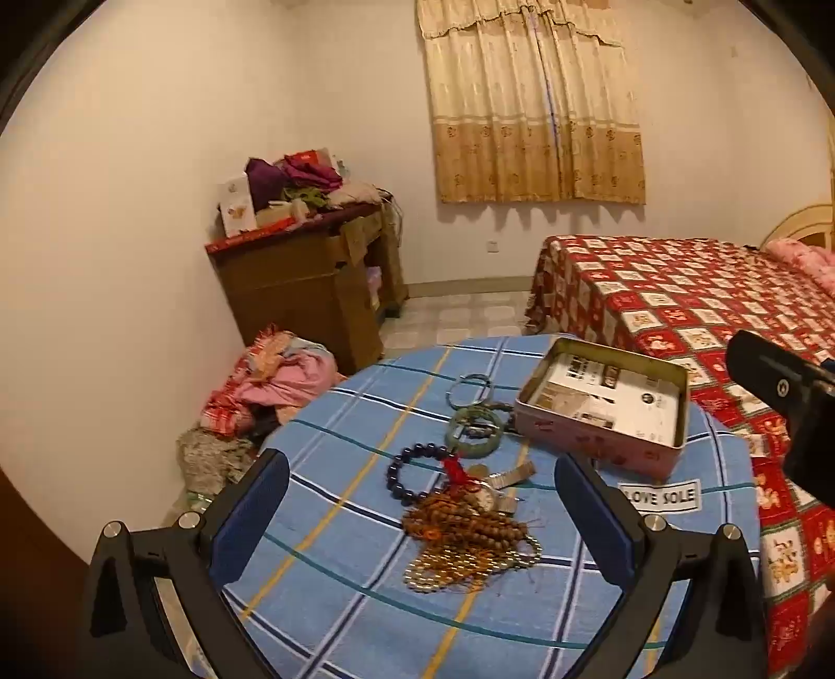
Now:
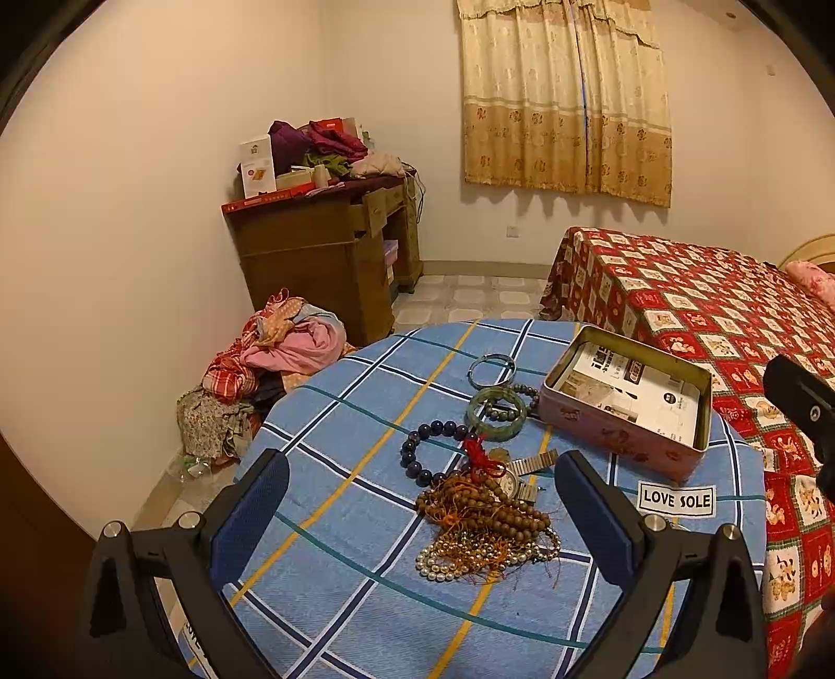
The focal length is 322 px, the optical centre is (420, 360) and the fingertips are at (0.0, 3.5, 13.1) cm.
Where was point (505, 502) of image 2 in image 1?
[484, 515]
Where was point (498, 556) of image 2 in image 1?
[479, 566]
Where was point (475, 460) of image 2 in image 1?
[453, 478]
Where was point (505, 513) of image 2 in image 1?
[483, 525]
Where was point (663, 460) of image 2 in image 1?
[641, 461]
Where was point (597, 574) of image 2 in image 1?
[582, 577]
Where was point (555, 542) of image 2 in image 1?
[535, 549]
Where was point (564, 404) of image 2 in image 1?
[538, 416]
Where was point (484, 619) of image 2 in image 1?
[470, 625]
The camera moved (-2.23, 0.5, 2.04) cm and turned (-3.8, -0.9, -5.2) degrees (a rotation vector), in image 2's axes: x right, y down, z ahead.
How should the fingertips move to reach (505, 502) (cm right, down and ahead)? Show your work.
Same point in image 1: (484, 515)
Lens distortion: too large to triangulate
Depth ~ 23.3 cm
Right of the camera ~ 6.8 cm
Down from the camera ~ 11.4 cm
From the fingertips = (right, down, depth) - fingertips = (6.8, 11.4, 23.3) - (0.0, 3.5, 13.1) = (6.8, 7.9, 10.2) cm
Would the fingertips close on that exact spot? no
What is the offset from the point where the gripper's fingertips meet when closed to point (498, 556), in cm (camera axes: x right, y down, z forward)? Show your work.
Same point in image 1: (479, 566)
Lens distortion: too large to triangulate
Depth ~ 20.6 cm
Right of the camera ~ 5.9 cm
Down from the camera ~ 14.9 cm
From the fingertips = (right, down, depth) - fingertips = (5.9, 14.9, 20.6) - (0.0, 3.5, 13.1) = (5.9, 11.4, 7.5) cm
Would the fingertips close on that exact spot? no
